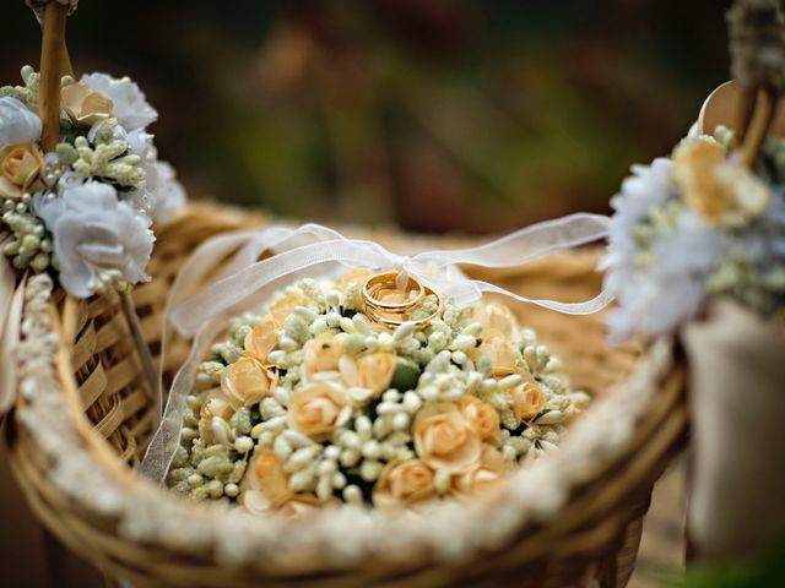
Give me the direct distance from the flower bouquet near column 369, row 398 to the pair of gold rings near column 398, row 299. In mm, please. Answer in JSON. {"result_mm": 45}
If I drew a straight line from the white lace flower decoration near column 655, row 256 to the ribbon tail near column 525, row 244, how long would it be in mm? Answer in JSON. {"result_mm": 110}
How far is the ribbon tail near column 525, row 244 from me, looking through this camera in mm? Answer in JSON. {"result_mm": 368}
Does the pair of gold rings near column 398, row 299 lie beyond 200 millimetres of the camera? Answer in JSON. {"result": true}
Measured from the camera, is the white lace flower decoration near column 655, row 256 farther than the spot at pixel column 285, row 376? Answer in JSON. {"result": false}
